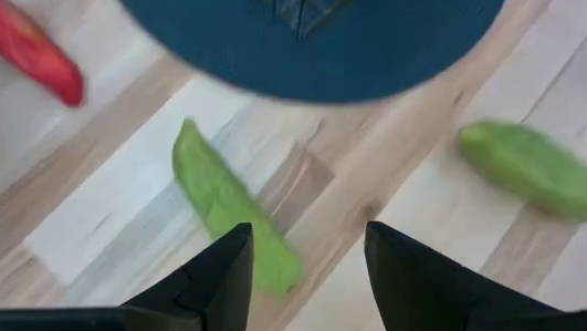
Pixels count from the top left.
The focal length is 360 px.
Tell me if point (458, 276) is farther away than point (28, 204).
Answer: no
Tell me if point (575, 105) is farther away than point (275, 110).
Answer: yes
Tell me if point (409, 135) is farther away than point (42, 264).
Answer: yes
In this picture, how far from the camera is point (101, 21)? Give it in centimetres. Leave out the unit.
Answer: 26.9
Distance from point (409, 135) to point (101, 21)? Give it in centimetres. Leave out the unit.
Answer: 25.6
